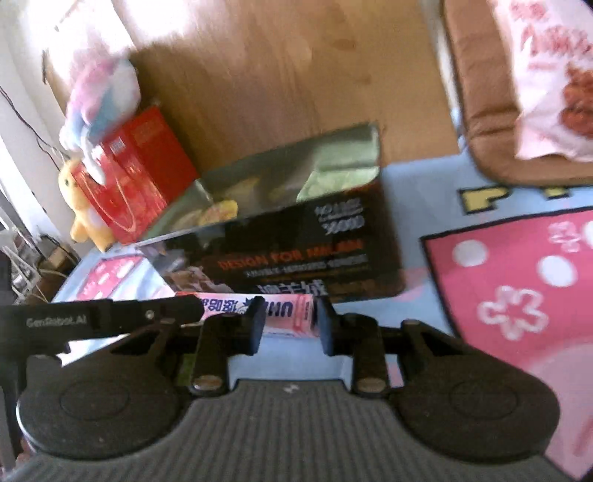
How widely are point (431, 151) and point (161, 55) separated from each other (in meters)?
0.425

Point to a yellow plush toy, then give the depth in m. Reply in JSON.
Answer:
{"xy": [80, 207], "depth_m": 0.452}

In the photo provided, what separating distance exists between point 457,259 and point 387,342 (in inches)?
4.81

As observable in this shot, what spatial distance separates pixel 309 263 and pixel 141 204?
13.93 inches

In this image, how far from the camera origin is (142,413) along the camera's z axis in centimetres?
4.3

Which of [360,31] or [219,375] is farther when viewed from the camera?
[360,31]

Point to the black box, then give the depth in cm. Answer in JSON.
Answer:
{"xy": [296, 237], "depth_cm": 15.7}

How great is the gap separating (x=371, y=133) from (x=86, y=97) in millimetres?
383

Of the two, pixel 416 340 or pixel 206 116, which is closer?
pixel 416 340

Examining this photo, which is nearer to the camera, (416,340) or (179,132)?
(416,340)

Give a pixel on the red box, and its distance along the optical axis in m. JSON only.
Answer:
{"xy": [140, 167], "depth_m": 0.356}

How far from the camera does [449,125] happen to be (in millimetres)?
299

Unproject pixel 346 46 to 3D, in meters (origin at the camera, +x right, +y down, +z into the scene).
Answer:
(0.067, -0.231, 0.268)

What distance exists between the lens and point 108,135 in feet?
1.078

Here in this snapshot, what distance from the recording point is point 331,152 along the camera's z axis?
0.243 meters

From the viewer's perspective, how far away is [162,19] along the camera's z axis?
281 mm

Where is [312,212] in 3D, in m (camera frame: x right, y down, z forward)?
(0.012, -0.014, 0.143)

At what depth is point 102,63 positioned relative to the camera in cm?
28.1

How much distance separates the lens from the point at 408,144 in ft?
1.112

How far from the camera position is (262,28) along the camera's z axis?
0.272 metres
